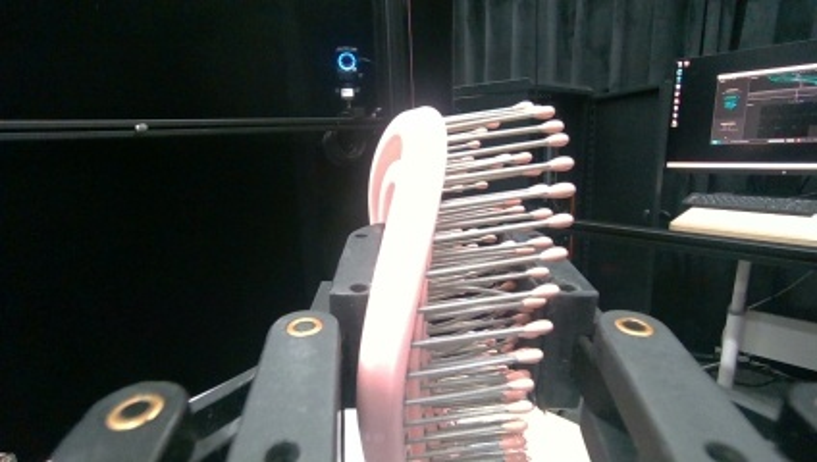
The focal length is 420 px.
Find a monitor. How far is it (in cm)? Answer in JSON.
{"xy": [744, 91], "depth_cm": 121.6}
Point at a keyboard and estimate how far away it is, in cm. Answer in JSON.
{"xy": [762, 205], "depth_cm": 115.0}
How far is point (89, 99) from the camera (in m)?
0.927
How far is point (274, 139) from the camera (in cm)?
124.5
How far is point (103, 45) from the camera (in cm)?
93.2
